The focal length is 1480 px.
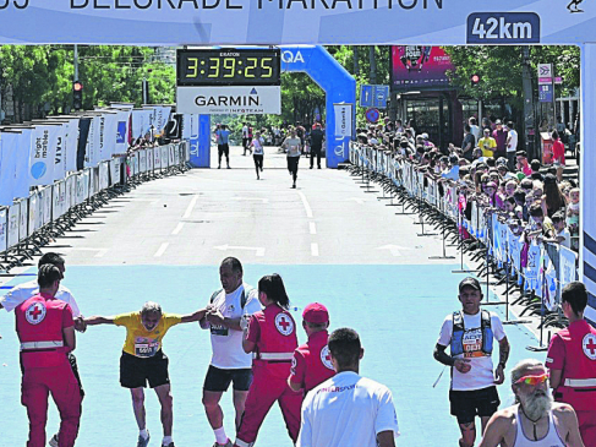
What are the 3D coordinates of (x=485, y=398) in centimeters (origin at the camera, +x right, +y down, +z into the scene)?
(145, 135, 1161)

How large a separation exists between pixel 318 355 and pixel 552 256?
34.2ft

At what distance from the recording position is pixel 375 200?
43.9 meters

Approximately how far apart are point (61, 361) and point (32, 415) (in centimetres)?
48

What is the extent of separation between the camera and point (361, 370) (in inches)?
661

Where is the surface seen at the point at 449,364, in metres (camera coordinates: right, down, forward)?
(1.17, 1.08, 11.53)

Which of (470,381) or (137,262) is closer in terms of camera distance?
(470,381)

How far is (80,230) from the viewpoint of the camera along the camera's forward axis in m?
35.3

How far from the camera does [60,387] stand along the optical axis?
11.5 metres

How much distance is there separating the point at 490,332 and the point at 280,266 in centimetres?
1650

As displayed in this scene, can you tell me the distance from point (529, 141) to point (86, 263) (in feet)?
88.6

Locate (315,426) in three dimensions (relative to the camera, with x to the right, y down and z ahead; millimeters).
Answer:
(87, 1032, 7563)

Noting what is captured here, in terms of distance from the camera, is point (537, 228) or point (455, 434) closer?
point (455, 434)

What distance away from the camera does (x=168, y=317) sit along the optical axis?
41.1 feet

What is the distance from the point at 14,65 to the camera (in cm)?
6892

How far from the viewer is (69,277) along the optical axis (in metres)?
26.5

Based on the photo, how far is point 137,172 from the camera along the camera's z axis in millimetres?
51001

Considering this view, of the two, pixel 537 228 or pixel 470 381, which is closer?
pixel 470 381

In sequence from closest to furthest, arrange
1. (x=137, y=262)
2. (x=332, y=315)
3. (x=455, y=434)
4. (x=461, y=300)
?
1. (x=461, y=300)
2. (x=455, y=434)
3. (x=332, y=315)
4. (x=137, y=262)

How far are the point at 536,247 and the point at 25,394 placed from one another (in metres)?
11.6

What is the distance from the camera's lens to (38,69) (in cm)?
7103

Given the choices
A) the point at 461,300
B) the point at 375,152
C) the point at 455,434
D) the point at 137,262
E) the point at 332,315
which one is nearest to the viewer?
the point at 461,300

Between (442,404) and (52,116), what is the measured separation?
2647 centimetres
